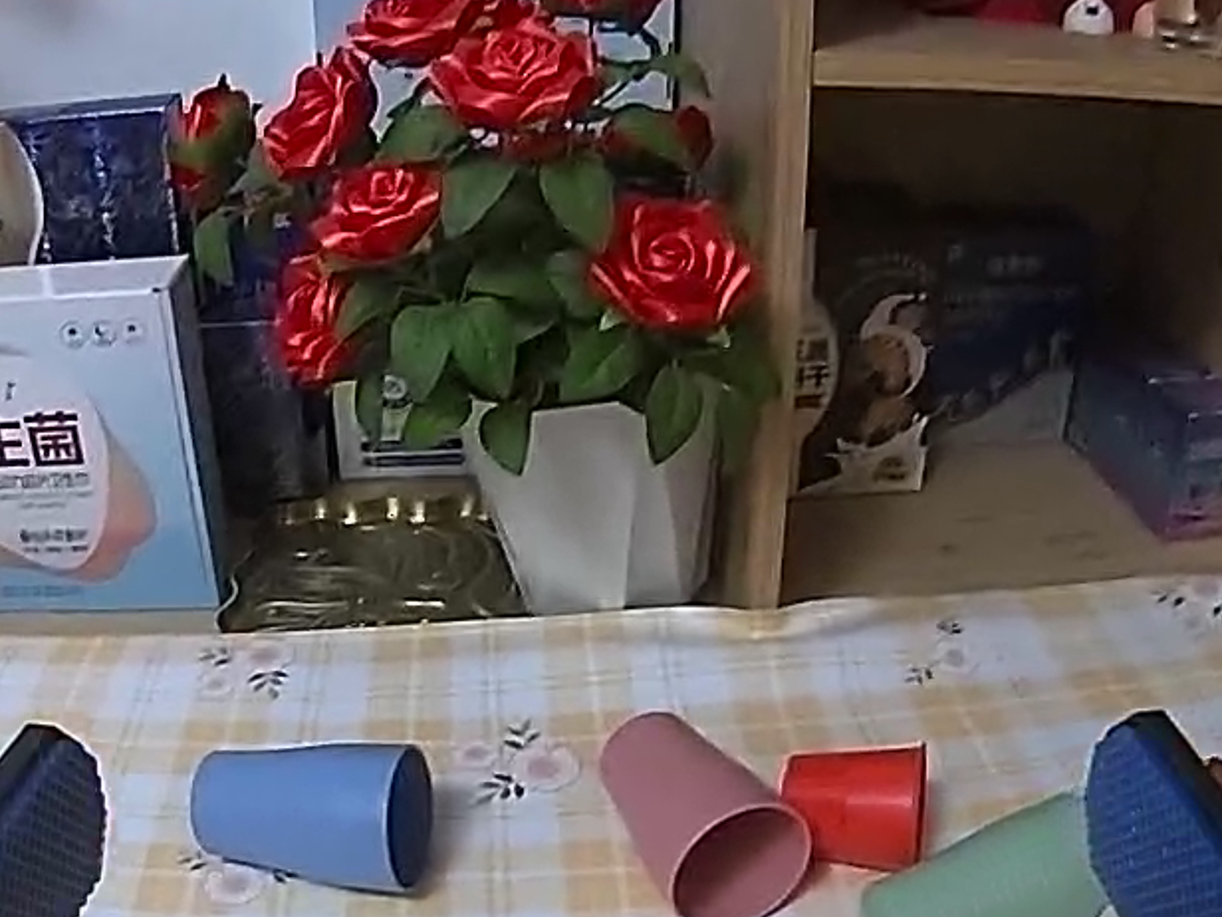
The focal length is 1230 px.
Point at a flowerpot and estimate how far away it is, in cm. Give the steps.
Location: (600, 523)
Endpoints: (491, 514), (710, 501)
Apparent size = sqrt((710 - 491)**2 + (514 - 501)**2) = 219 px
Actual size ~ 13.6 cm
Distance from the camera = focal length * actual size / apparent size = 1230 * 13.6 / 219 = 76.4 cm
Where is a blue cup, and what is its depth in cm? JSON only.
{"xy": [324, 808], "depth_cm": 52.5}
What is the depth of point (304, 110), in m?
0.624
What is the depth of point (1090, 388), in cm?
101.0
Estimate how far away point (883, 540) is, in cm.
91.2
